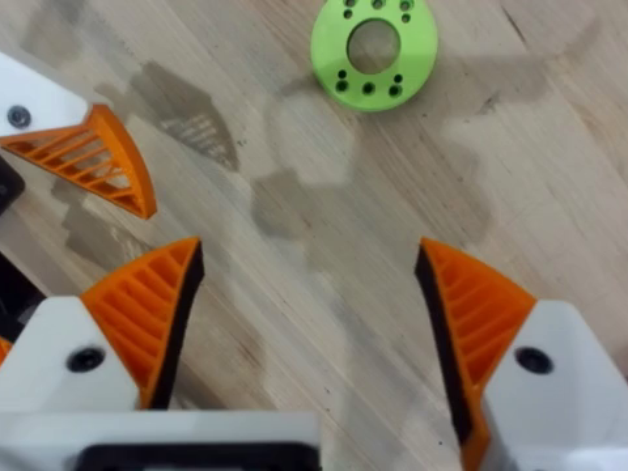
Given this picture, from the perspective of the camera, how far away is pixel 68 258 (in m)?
0.430

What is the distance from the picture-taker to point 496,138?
0.370 metres

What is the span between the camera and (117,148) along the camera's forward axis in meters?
0.228

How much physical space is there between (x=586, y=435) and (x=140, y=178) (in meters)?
0.210

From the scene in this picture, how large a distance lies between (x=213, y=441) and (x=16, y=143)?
0.656 feet

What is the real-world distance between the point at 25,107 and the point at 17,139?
1.6 centimetres

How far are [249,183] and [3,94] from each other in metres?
0.205

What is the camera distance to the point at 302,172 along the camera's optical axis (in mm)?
389

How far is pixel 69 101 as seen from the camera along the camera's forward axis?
213mm

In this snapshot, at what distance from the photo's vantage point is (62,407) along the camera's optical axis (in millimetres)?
108

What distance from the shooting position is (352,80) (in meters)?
0.345

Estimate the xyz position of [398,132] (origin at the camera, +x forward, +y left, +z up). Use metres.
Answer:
(0.373, -0.065, 0.080)

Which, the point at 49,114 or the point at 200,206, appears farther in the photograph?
the point at 200,206

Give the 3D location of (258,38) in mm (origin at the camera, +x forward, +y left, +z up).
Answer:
(359, 42, 149)

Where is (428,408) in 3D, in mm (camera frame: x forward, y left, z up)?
(454, -107, -163)

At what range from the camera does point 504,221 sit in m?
0.391

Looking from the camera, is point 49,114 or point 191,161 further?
point 191,161

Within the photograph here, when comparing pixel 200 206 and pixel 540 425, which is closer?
pixel 540 425

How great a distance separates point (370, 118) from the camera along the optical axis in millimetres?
372

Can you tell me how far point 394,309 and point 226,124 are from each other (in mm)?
212

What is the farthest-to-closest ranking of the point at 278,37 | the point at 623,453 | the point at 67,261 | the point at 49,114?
1. the point at 67,261
2. the point at 278,37
3. the point at 49,114
4. the point at 623,453

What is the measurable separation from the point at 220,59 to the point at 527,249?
0.947ft

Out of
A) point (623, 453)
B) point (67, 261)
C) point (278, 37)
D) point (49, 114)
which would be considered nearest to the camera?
point (623, 453)
